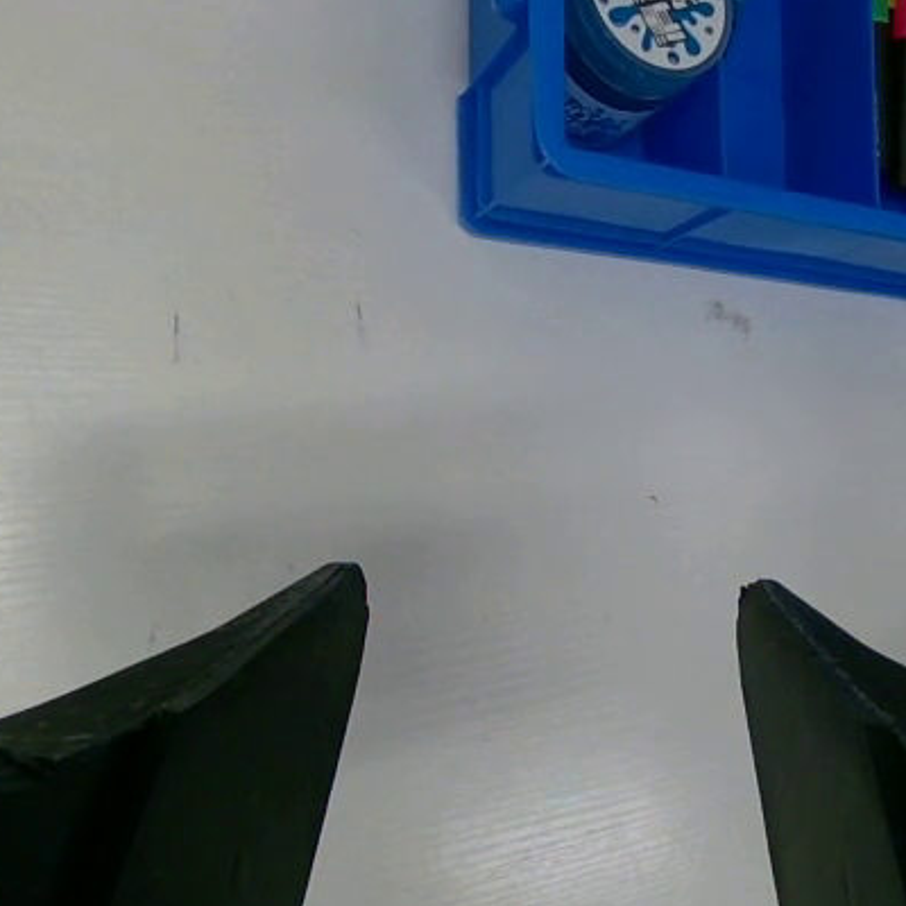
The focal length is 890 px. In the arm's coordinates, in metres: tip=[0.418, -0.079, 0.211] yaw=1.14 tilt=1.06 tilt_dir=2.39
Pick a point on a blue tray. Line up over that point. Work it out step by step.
Blue tray: at (730, 198)
Going straight down, the gripper lands at: (298, 578)
Error right in the image ≈ 0.124 m
Error up in the image ≈ 0.135 m
Image right, in the arm's axes = (cos(yaw), sin(yaw)) = (cos(1.14), sin(1.14)) = (0.418, 0.909)
Image up, in the arm's axes = (-sin(yaw), cos(yaw)) = (-0.909, 0.418)
Move = error right × image right + error up × image up = 0.124 × (0.418, 0.909) + 0.135 × (-0.909, 0.418) = (-0.071, 0.169) m
New position = tip + move = (0.418, -0.079) + (-0.071, 0.169) = (0.347, 0.090) m
Distance to move = √((-0.071)² + 0.169²) = 0.183 m
Lined up to begin with (within 0.02 m)? 0.183 ≥ 0.02, so no
